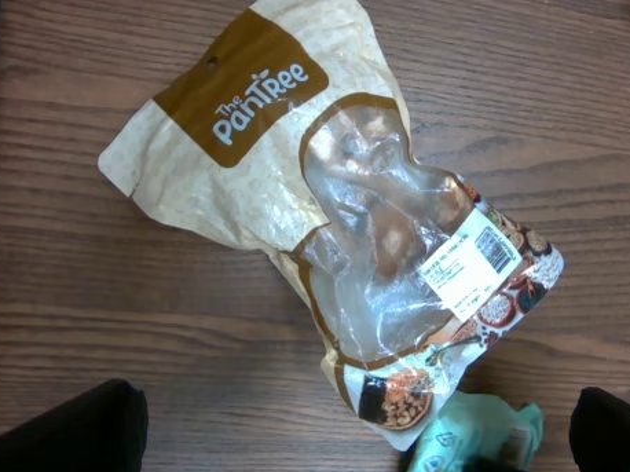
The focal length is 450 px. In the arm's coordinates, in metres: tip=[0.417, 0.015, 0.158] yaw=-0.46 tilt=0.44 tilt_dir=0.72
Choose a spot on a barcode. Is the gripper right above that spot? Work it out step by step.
Barcode: pixel (495, 248)
Where the gripper would land: (306, 302)
Offset right in the image ~ 0.098 m
Offset up in the image ~ 0.027 m
Image right, in the arm's axes = (cos(yaw), sin(yaw)) = (cos(-0.46), sin(-0.46)) = (0.896, -0.444)
Image up, in the arm's axes = (-sin(yaw), cos(yaw)) = (0.444, 0.896)
Move = offset right * image right + offset up * image up = 0.098 * (0.896, -0.444) + 0.027 * (0.444, 0.896) = (0.100, -0.019) m
Target = tip + move = (0.417, 0.015) + (0.100, -0.019) = (0.517, -0.004) m
Length of the move = sqrt(0.100**2 + (-0.019)**2) = 0.102 m
Lined up (within 0.02 m)? 0.102 >= 0.02, so no
